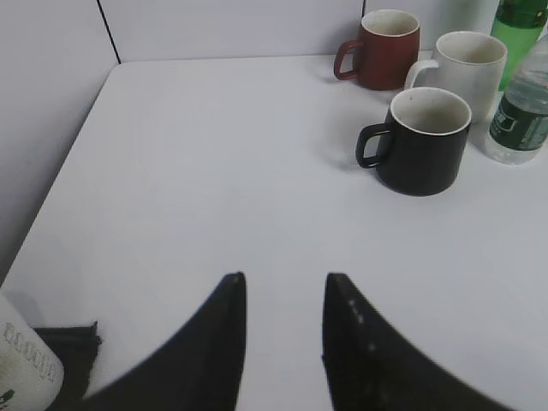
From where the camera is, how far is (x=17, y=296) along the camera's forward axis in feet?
1.307

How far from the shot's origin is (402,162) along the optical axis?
17.54 inches

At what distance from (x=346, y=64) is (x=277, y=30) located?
0.388ft

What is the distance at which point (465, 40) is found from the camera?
54.3 centimetres

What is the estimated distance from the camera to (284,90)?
616mm

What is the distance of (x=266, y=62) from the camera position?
0.670m

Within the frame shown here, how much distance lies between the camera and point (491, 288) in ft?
1.260

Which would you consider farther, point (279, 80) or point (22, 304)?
point (279, 80)

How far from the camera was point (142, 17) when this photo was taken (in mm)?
638

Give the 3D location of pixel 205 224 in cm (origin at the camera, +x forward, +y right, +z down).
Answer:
(44.9, -7.3, 3.6)

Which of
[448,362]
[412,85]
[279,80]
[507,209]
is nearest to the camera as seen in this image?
[448,362]

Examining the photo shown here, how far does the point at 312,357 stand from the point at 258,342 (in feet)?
0.154

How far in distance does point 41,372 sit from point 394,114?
0.382 meters

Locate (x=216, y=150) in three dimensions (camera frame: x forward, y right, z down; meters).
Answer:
(0.531, -0.073, -0.052)

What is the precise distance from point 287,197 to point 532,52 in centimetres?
28.9

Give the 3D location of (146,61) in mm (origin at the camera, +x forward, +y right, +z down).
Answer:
(687, -206, -211)

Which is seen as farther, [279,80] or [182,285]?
[279,80]

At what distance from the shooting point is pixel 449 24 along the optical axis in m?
0.650

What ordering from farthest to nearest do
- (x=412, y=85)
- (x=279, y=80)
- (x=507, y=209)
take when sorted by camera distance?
(x=279, y=80)
(x=412, y=85)
(x=507, y=209)

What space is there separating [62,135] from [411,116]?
1.493 feet

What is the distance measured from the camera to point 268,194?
1.559 ft

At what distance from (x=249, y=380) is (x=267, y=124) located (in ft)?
1.078

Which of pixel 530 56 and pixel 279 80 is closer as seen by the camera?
pixel 530 56
